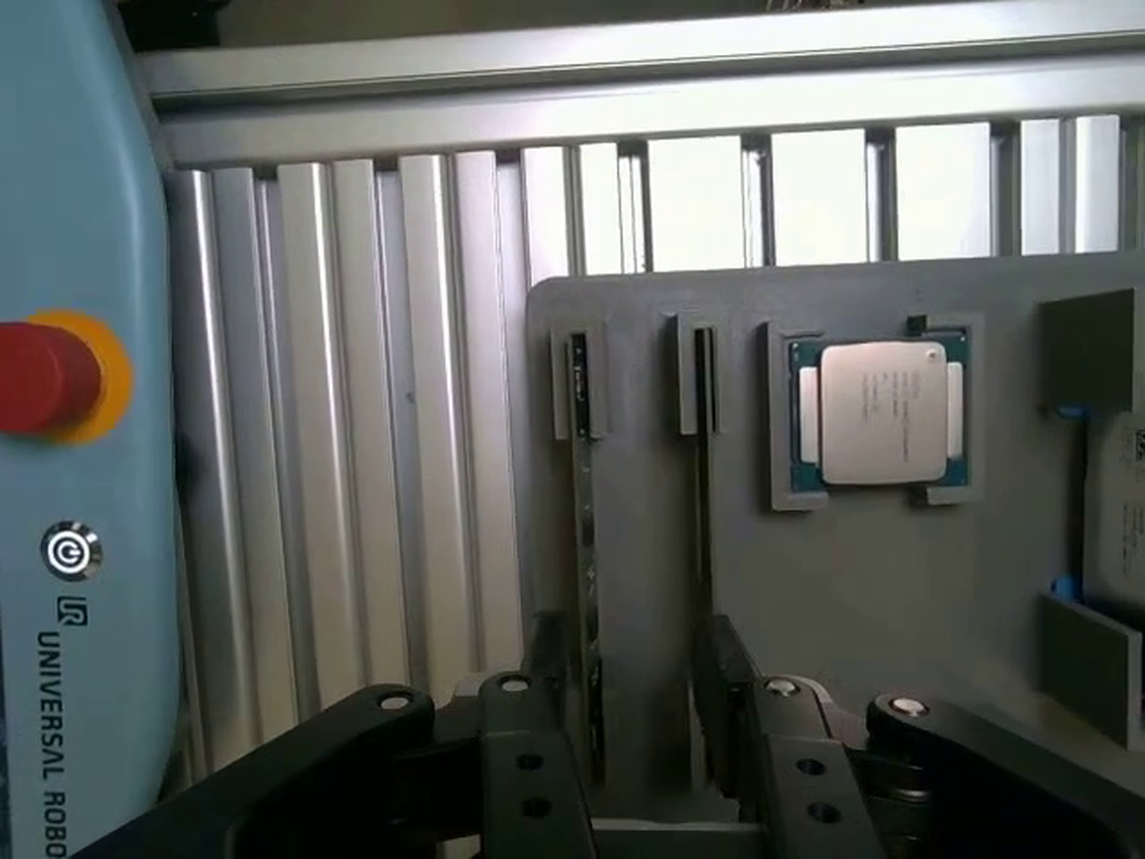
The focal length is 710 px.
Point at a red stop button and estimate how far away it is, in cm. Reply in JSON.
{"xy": [49, 371], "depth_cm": 17.8}
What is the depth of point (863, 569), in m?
0.227
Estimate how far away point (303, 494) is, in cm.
24.1
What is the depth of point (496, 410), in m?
0.237
